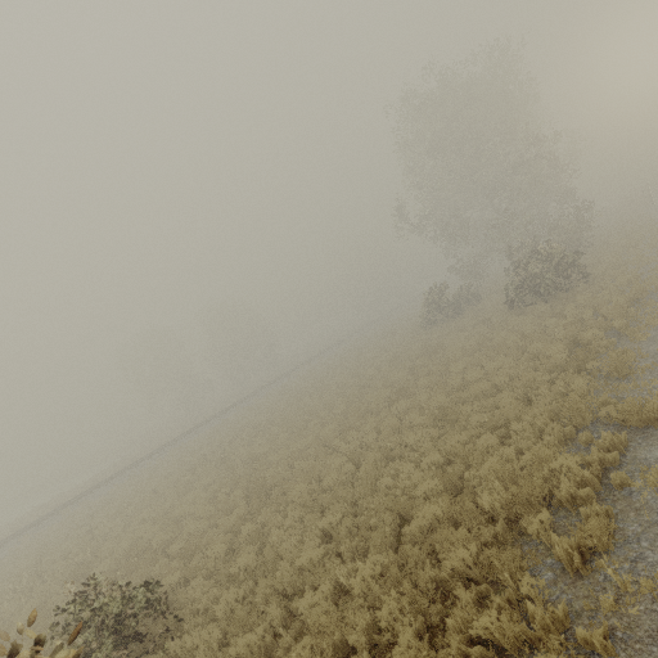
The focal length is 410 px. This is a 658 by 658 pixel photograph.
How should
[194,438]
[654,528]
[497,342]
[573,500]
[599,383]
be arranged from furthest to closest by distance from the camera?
[194,438], [497,342], [599,383], [573,500], [654,528]

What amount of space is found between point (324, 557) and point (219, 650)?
2.51 metres

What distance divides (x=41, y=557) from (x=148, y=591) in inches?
609

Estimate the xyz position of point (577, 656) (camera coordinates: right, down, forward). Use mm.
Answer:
(2707, 3560, 4283)

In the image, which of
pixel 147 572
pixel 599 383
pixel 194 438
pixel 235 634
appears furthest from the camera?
pixel 194 438

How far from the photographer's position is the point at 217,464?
2098cm

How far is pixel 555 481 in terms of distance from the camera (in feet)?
23.0

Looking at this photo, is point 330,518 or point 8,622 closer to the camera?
point 330,518

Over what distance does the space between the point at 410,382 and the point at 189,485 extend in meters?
11.5

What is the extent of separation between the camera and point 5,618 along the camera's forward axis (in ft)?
47.1

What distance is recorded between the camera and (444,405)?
13.4 metres

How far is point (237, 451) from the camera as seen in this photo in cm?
2060

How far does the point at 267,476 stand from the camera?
1566 cm

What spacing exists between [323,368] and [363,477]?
2612cm

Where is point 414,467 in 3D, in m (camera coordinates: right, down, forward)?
(2.17, 3.49, 10.22)

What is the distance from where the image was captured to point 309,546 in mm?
9162

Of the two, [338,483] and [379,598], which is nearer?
[379,598]

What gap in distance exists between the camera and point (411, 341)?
29.7 meters

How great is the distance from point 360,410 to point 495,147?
22320 mm

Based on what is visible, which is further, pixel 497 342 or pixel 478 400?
pixel 497 342

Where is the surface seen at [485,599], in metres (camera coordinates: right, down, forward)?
(2.30, 3.98, 5.88)
